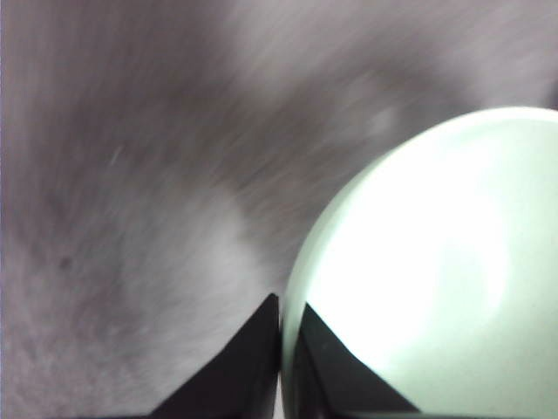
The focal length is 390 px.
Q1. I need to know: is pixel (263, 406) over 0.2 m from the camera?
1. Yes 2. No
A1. 2.

